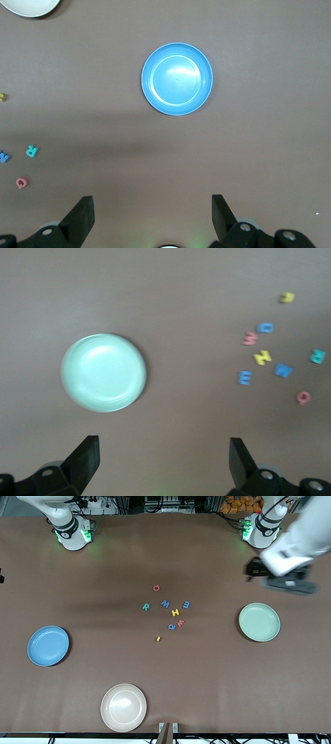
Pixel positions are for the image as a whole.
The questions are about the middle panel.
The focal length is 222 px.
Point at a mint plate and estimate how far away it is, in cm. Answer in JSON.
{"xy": [103, 372], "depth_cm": 57.0}
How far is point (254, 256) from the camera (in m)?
0.532
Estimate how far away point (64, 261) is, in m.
0.514
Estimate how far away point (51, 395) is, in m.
0.580
